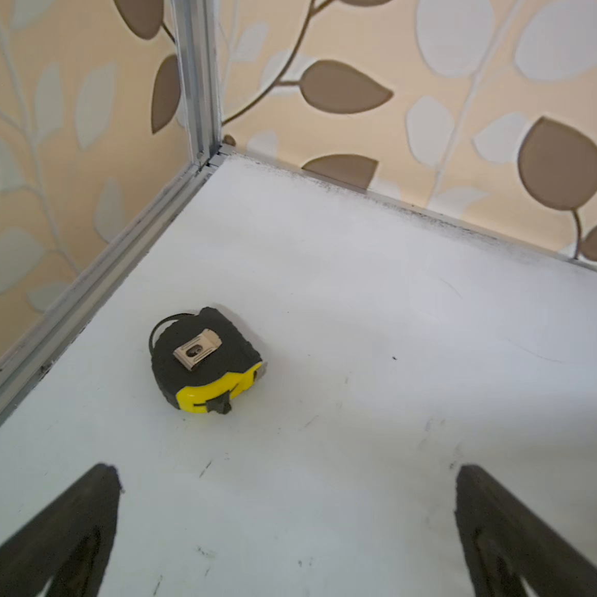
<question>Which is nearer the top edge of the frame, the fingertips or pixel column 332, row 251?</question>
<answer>pixel column 332, row 251</answer>
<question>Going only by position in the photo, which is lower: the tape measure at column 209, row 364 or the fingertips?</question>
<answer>the fingertips</answer>
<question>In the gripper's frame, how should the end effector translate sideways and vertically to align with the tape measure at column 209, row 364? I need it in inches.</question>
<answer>2.2 left, then 2.8 down</answer>
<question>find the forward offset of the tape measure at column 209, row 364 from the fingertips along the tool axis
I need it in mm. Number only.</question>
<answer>136</answer>
